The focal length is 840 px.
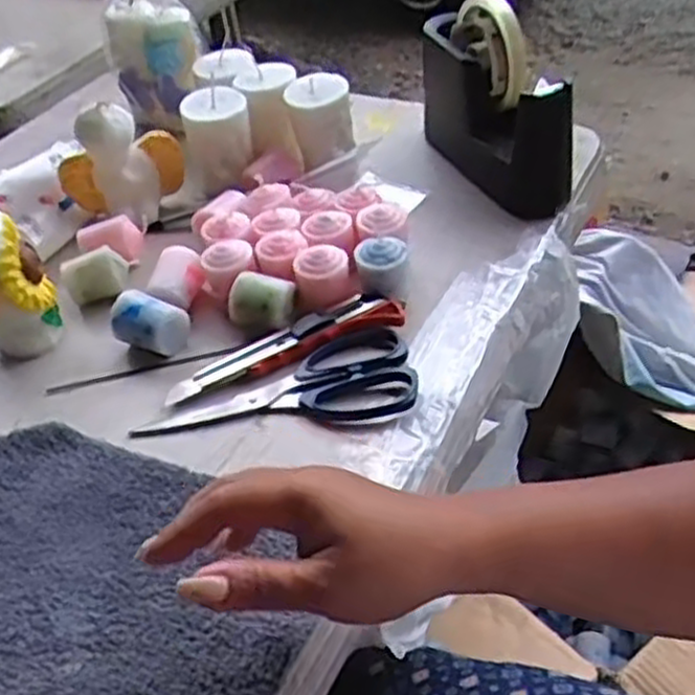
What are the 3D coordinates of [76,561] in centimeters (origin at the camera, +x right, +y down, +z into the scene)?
(-15.1, 12.0, 47.3)

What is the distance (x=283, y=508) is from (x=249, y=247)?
31.5 centimetres

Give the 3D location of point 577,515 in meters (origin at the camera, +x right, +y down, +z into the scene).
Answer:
(0.103, 0.076, 0.370)

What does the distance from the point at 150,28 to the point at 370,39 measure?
215.0 centimetres

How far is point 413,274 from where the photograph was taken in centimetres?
63.2

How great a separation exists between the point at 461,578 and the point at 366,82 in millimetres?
2628

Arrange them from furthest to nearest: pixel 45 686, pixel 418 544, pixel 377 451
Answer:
pixel 377 451 → pixel 45 686 → pixel 418 544

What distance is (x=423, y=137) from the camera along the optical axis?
0.780 metres

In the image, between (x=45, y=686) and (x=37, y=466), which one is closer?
(x=45, y=686)

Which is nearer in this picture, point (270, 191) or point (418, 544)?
point (418, 544)

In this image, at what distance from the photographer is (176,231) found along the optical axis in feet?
2.354

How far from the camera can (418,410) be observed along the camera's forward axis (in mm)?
526

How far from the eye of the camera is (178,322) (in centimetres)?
60.3

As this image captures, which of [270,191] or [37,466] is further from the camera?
[270,191]

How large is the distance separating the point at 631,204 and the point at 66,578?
186.7cm

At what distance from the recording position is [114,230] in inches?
26.99

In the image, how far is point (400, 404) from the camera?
53.0 centimetres

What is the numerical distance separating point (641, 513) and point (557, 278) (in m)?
0.303

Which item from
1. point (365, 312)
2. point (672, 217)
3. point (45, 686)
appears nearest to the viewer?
point (45, 686)

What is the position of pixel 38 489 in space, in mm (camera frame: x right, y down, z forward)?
(-188, 86, 517)

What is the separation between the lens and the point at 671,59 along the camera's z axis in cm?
253.4

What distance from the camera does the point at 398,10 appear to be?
9.032 ft
